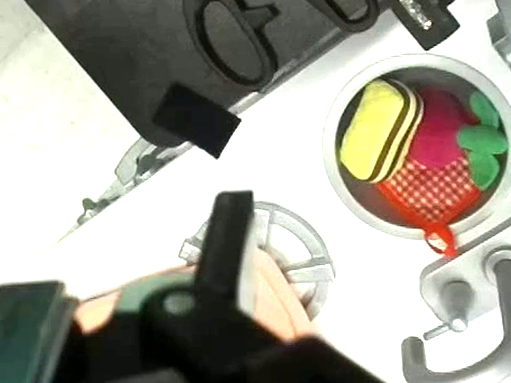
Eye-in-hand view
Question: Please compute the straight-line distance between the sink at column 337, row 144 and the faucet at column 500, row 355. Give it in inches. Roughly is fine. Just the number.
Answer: 9

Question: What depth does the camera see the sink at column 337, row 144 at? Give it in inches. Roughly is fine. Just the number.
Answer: 27

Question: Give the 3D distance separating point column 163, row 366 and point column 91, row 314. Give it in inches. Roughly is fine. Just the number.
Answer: 27

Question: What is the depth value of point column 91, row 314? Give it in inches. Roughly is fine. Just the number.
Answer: 31

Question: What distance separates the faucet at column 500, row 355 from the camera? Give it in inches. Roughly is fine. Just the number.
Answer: 22

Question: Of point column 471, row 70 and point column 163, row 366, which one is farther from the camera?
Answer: point column 471, row 70

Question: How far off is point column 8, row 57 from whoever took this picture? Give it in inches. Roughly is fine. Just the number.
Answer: 49

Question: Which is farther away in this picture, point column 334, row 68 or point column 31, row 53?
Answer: point column 31, row 53

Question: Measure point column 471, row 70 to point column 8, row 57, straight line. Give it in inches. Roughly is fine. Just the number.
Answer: 32

